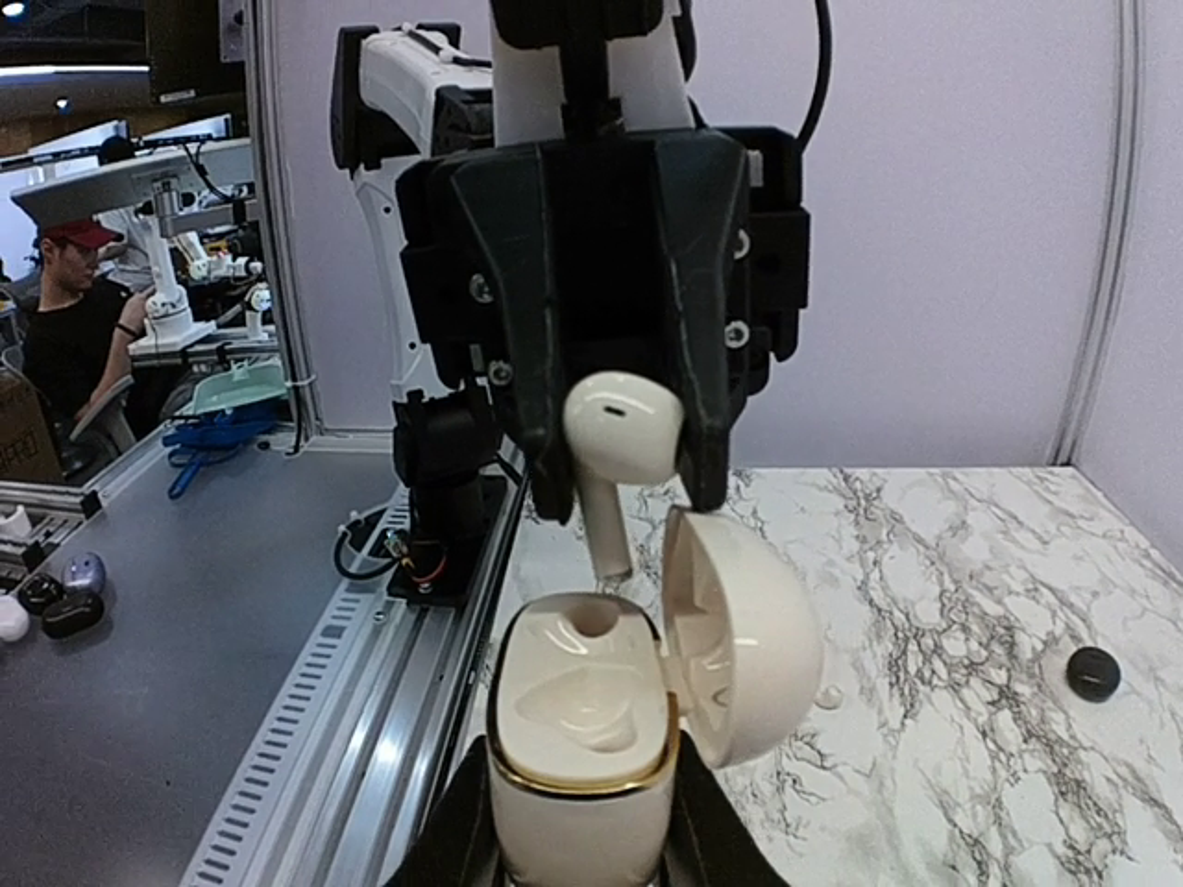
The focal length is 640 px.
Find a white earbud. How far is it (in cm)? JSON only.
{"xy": [621, 420], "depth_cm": 8.4}
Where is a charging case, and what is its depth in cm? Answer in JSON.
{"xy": [594, 697], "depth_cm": 7.4}
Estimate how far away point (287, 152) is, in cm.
63.4
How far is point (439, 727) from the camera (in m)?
0.384
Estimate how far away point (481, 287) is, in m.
0.136
